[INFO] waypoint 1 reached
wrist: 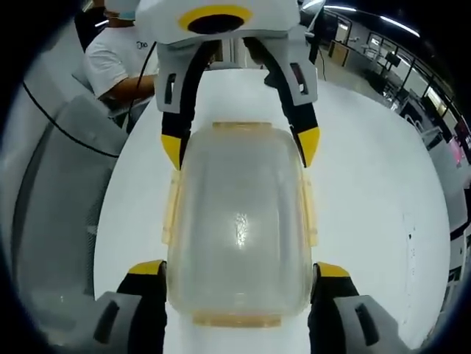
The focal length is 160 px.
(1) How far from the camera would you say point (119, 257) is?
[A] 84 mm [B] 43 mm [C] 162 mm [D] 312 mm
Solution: [C] 162 mm
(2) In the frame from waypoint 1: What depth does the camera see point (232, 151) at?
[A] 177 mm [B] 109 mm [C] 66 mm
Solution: [A] 177 mm
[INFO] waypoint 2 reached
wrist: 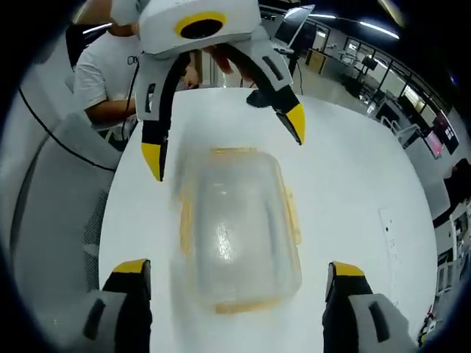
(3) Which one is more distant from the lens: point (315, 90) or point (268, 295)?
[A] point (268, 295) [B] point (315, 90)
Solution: [B] point (315, 90)
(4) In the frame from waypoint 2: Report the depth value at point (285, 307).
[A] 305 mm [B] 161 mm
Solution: [B] 161 mm
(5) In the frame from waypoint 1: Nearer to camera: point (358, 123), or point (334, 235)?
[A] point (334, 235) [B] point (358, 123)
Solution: [A] point (334, 235)
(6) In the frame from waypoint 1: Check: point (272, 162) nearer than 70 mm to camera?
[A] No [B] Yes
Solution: [A] No
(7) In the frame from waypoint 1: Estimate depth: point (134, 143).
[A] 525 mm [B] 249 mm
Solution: [B] 249 mm
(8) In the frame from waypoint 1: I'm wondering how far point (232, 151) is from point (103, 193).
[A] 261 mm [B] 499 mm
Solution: [A] 261 mm
